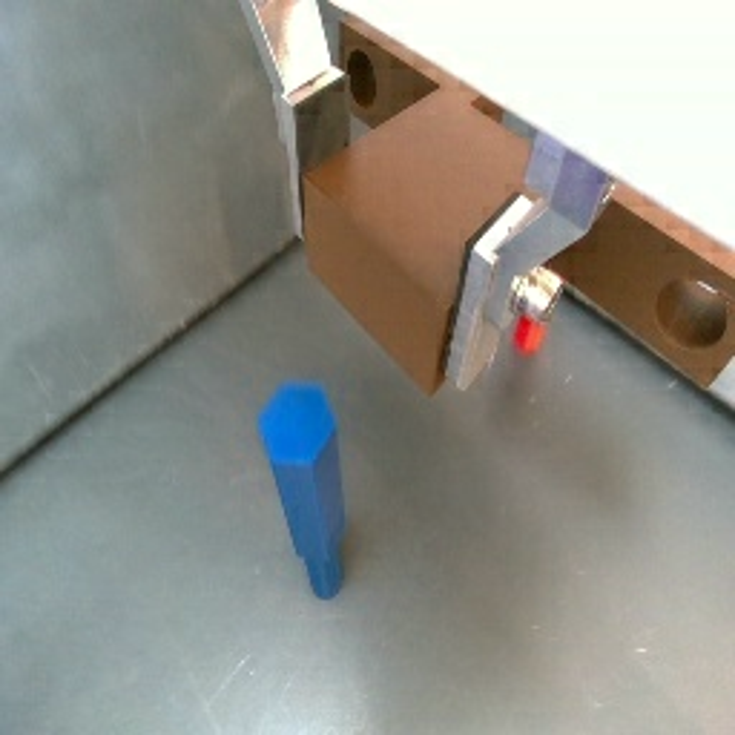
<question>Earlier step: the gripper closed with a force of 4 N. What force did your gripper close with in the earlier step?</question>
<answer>The gripper closed with a force of 4 N.</answer>
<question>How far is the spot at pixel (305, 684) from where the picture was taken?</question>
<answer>about 7.4 in</answer>
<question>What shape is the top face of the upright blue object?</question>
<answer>A hexagon</answer>
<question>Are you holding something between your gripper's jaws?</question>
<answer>Yes, a brown block.</answer>
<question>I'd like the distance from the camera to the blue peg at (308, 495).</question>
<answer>about 5.3 in</answer>
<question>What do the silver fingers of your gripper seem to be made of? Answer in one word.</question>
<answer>Metal</answer>
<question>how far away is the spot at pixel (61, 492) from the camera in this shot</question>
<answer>about 9.1 in</answer>
